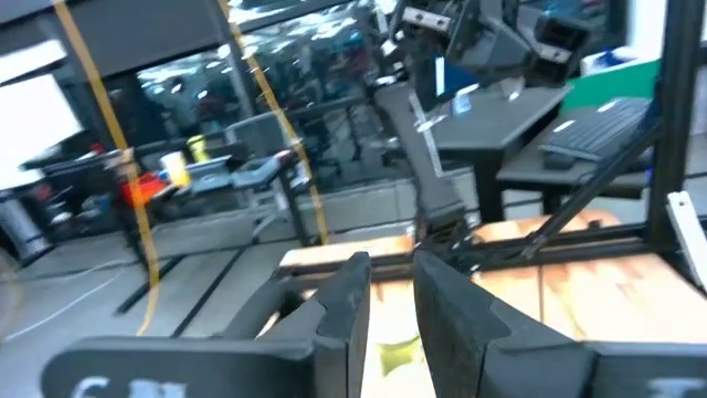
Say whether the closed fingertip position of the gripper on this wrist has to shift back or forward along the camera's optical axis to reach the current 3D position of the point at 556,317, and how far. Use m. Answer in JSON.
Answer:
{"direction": "forward", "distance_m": 0.424}

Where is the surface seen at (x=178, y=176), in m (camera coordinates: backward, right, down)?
(-2.140, -1.070, -0.158)

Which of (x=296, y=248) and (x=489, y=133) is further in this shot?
(x=296, y=248)

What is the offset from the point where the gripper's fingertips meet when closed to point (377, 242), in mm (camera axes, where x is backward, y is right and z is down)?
(-741, 39, 76)

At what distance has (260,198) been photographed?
2.908m

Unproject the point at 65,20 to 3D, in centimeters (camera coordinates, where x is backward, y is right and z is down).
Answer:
(-309.9, -254.4, -159.4)

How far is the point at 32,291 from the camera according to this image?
3295mm

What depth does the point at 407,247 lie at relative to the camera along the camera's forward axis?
31.59 inches

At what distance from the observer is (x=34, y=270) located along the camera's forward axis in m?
3.722

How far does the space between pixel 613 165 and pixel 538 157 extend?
0.347 m

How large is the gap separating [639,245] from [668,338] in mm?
205

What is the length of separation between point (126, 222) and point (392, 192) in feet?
6.956

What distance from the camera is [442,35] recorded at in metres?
0.325

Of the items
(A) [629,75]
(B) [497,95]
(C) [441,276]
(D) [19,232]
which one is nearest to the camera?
(C) [441,276]

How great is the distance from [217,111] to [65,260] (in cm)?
232.8

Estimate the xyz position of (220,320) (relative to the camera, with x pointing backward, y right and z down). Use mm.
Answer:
(-2165, -827, 713)

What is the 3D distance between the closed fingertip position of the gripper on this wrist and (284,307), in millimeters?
280

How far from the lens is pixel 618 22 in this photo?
263.7cm

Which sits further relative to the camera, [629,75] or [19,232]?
[19,232]

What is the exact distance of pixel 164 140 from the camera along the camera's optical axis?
142.48 inches

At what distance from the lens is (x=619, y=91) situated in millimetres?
2376

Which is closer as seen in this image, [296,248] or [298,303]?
[298,303]

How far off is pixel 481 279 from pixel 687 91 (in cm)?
40.8

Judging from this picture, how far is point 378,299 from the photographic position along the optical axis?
67.8 centimetres

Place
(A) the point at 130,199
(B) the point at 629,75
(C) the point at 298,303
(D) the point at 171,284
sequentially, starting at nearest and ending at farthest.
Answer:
(C) the point at 298,303, (A) the point at 130,199, (B) the point at 629,75, (D) the point at 171,284

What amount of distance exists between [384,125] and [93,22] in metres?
3.692

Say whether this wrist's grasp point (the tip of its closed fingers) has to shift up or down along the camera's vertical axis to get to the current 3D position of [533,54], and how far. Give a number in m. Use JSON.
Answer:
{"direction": "up", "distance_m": 0.134}
